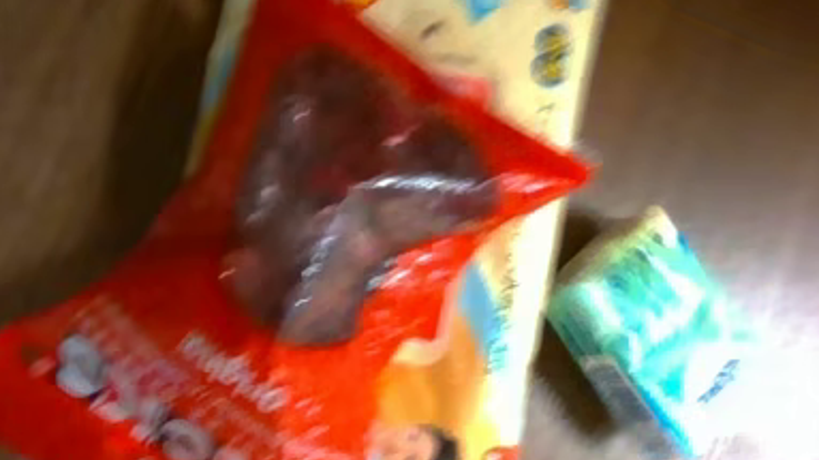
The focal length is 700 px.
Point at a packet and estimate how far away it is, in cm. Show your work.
Location: (646, 319)
Opposite edges: (588, 245), (723, 432)
Size in the image = sqrt((723 - 588)**2 + (432 - 245)**2) = 231 px
Physical size ~ 8.5 cm
Depth = focal length * physical size / size in the image = 700 * 8.5 / 231 = 25.8 cm
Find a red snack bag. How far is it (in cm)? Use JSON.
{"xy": [180, 388], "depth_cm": 17.5}
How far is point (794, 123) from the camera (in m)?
0.291
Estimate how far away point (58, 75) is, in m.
0.226
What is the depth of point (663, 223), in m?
0.249
